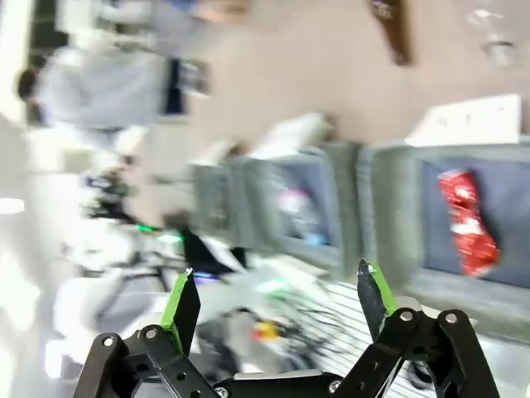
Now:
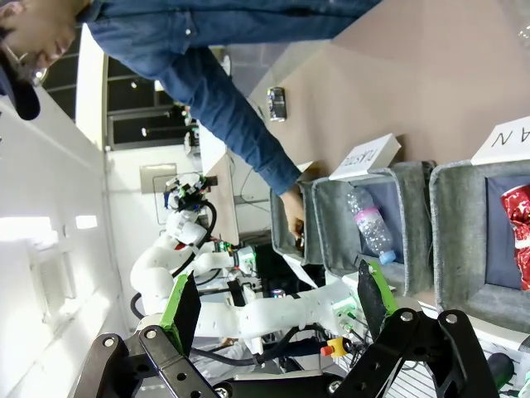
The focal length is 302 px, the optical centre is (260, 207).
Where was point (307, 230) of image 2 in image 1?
[234, 211]
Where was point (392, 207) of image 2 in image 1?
[322, 189]
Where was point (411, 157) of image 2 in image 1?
[337, 136]
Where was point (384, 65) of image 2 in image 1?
[319, 43]
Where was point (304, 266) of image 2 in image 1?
[228, 249]
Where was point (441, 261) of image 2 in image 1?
[377, 245]
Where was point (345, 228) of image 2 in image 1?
[272, 209]
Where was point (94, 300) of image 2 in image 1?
[24, 288]
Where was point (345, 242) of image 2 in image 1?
[273, 224]
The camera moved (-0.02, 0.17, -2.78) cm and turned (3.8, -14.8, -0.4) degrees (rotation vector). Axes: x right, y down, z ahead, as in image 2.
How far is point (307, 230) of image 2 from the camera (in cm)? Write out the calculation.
Same point in image 1: (234, 211)
Lens distortion: small
With the camera's turn undone = (234, 211) rotated by (-3.8, 14.8, 0.4) degrees = (313, 231)
Parallax in x = 313 - 307 = 6 px, too small to triangulate
Depth by eye ~ 68.4 cm
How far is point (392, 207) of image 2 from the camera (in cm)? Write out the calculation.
Same point in image 1: (322, 189)
Lens distortion: too large to triangulate
Depth by eye ~ 53.3 cm
